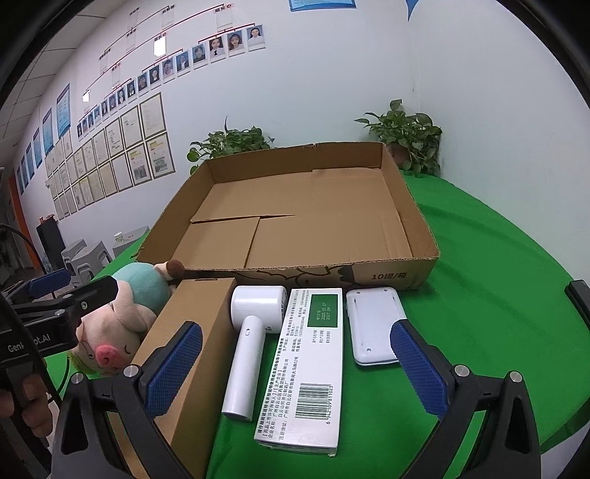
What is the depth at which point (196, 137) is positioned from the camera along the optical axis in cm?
129.0

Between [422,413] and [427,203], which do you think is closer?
[422,413]

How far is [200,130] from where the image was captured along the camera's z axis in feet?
4.143

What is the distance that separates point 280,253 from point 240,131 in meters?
1.121

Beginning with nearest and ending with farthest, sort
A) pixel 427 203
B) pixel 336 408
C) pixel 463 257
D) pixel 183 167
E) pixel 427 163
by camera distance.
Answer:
pixel 336 408, pixel 463 257, pixel 427 203, pixel 427 163, pixel 183 167

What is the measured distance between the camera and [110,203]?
1633 millimetres

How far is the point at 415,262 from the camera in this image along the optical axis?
0.265 metres

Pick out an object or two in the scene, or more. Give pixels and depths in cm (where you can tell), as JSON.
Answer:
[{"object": "long white printed box", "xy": [310, 369], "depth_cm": 18.4}, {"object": "shallow cardboard tray", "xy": [387, 275], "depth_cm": 28.3}, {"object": "green tablecloth", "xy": [498, 295]}, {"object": "brown carton", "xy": [206, 325], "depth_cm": 21.2}, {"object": "white handheld fan", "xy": [251, 343], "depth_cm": 22.0}]

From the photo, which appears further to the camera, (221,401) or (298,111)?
(298,111)

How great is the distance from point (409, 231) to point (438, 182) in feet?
2.017

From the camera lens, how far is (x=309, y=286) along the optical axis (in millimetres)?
301

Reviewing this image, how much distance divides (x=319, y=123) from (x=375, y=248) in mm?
1119

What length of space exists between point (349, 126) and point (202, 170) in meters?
0.988

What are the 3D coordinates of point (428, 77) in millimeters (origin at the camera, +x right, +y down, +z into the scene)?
(611, -816, 697)

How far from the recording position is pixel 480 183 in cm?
57.2

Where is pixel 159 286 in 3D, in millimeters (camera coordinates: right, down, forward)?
(-196, 50, 278)

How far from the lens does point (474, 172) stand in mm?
601

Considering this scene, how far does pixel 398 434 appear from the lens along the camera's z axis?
0.480 feet
